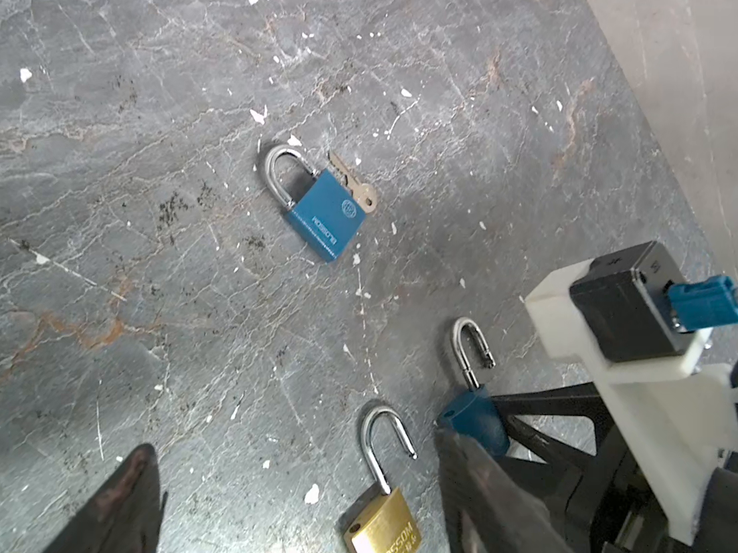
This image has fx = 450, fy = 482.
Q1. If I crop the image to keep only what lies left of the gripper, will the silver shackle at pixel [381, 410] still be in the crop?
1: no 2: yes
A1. 1: no

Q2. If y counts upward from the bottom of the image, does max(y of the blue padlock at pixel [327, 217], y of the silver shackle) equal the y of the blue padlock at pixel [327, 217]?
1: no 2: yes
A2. 2: yes

